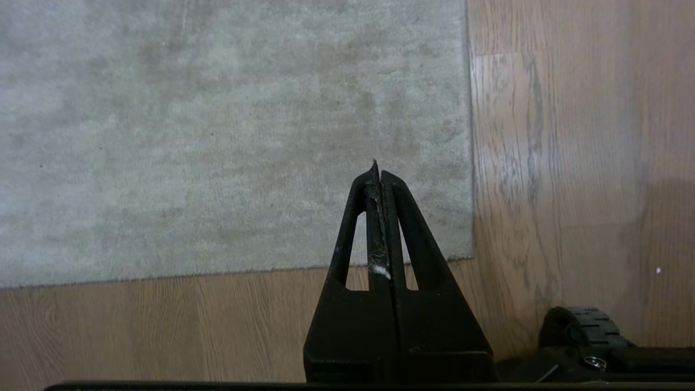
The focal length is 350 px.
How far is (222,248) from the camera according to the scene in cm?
60.8

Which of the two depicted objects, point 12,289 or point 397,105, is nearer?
point 397,105

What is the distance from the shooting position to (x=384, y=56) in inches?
22.75

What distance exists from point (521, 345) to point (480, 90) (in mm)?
445

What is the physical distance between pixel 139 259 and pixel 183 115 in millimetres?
270

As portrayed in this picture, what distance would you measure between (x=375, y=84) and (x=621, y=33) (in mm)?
413

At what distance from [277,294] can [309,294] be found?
0.186ft

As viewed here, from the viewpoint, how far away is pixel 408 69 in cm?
57.7

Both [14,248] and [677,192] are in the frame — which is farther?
[14,248]

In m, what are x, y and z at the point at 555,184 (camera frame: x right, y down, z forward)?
(0.351, -0.034, 0.589)

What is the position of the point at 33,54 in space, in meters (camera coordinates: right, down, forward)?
(-0.537, -0.257, 0.592)

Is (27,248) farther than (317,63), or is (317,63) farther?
(27,248)

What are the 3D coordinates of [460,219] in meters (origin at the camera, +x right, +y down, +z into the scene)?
(0.188, 0.025, 0.585)

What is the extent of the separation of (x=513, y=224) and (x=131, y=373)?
739mm

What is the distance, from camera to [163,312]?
63.7cm

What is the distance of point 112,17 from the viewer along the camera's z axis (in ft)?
1.92

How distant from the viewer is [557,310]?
559 millimetres

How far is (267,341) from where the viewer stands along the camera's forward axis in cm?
62.4

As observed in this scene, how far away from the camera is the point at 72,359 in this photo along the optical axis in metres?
0.66

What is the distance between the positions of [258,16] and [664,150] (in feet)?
2.34

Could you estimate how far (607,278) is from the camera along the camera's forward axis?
59.6cm
